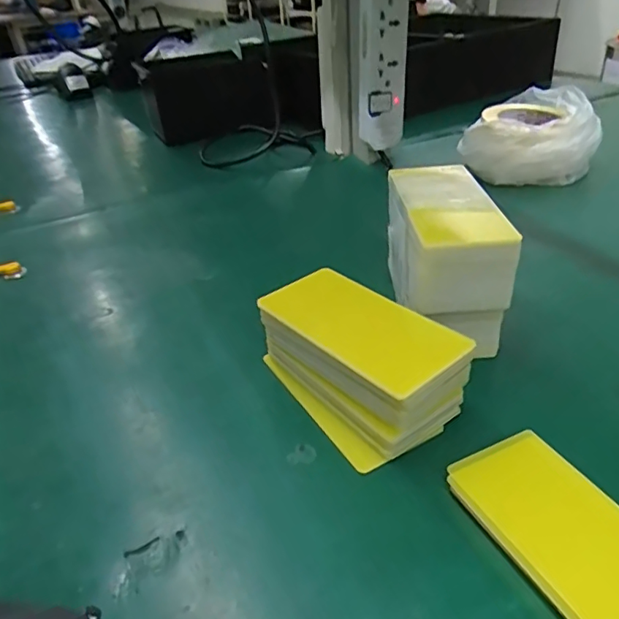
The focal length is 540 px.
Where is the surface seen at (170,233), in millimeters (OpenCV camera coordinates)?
(-160, -88, 620)

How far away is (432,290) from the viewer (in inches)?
15.01

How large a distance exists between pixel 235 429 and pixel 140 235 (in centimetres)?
31.9

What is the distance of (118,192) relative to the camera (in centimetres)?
76.3

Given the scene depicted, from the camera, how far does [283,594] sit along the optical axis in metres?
0.270

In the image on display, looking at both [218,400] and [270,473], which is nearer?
[270,473]

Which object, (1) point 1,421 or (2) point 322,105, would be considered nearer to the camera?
(1) point 1,421

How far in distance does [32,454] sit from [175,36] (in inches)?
48.65

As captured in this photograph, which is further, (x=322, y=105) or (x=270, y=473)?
(x=322, y=105)

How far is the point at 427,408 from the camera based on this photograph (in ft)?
1.082

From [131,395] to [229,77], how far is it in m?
0.672

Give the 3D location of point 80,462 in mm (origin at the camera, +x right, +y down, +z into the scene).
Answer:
(-152, 102, 356)

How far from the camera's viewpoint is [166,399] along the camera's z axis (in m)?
0.402

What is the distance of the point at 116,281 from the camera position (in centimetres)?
53.9

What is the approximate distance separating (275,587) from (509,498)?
139 mm

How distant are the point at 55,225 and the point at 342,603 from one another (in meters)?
0.560

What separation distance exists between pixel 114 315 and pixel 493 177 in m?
0.489

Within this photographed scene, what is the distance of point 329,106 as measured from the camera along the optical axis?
2.655 feet

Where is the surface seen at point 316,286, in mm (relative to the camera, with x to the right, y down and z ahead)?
(5, -17, 393)

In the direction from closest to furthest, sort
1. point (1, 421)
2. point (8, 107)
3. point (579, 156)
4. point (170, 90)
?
1. point (1, 421)
2. point (579, 156)
3. point (170, 90)
4. point (8, 107)

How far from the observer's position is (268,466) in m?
0.345

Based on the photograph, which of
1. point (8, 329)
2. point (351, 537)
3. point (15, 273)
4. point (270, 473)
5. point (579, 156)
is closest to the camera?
point (351, 537)

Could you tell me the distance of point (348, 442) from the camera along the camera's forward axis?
35.0 centimetres
